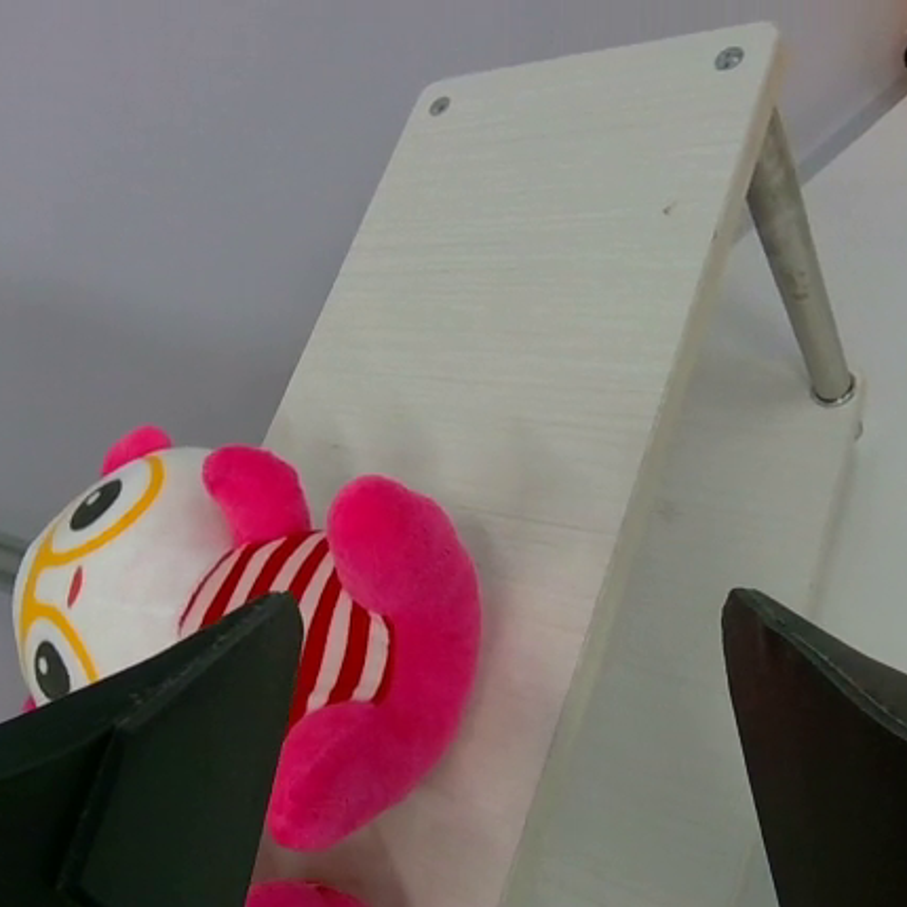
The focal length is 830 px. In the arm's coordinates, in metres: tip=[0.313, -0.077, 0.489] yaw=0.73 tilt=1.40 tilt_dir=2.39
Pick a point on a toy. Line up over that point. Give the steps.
Toy: pixel (184, 532)
Spot straight below the gripper: (714, 750)
Error right in the picture ≈ -0.150 m
Error up in the picture ≈ 0.074 m
Picture right, in the arm's axes = (cos(yaw), sin(yaw)) = (cos(0.73), sin(0.73)) = (0.745, 0.667)
Picture up, in the arm's axes = (-sin(yaw), cos(yaw)) = (-0.667, 0.745)
Move = error right × picture right + error up × picture up = -0.150 × (0.745, 0.667) + 0.074 × (-0.667, 0.745) = (-0.161, -0.045) m
Goal = tip + move = (0.313, -0.077) + (-0.161, -0.045) = (0.152, -0.122) m
Distance to move = √((-0.161)² + (-0.045)²) = 0.167 m
Lined up before moving (within 0.02 m)? 0.167 ≥ 0.02, so no
